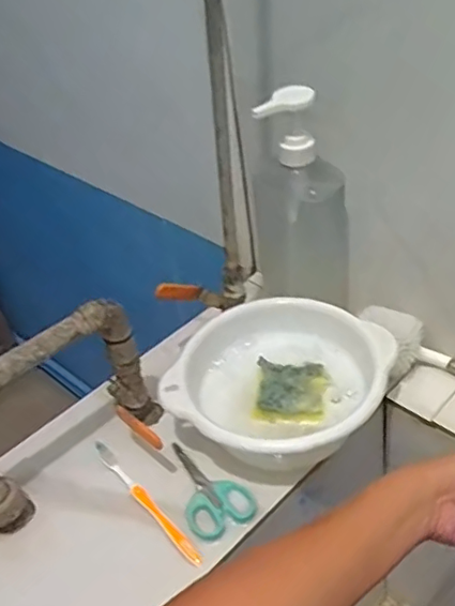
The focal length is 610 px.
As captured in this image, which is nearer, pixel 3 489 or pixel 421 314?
pixel 3 489

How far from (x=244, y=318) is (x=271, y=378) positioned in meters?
0.074

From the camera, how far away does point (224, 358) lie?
658 mm

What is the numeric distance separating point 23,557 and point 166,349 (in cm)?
28.7

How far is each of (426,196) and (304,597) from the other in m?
0.379

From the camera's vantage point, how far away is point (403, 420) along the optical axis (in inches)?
25.62

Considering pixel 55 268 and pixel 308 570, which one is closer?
pixel 308 570

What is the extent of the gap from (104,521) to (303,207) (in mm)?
363

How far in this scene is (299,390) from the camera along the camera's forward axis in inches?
24.19

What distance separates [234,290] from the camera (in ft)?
2.237

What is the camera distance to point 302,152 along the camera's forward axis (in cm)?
61.3

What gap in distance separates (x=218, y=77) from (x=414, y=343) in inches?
12.88

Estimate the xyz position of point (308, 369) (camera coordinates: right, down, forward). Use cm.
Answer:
(8.5, 7.1, 62.9)

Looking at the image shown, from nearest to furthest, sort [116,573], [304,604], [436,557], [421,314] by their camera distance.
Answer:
[304,604]
[116,573]
[421,314]
[436,557]

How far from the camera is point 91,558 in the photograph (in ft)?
1.864

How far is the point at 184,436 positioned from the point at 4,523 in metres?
0.193

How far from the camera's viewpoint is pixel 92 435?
0.652 m

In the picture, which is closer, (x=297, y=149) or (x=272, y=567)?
(x=272, y=567)

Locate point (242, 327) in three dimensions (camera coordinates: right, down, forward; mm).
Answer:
(17, 28, 662)

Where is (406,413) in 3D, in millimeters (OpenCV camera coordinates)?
(196, 122, 645)

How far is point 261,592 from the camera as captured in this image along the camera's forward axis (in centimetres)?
32.2

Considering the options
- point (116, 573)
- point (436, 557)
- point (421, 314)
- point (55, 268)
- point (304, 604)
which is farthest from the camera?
point (55, 268)

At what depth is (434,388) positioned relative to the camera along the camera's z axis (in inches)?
25.53
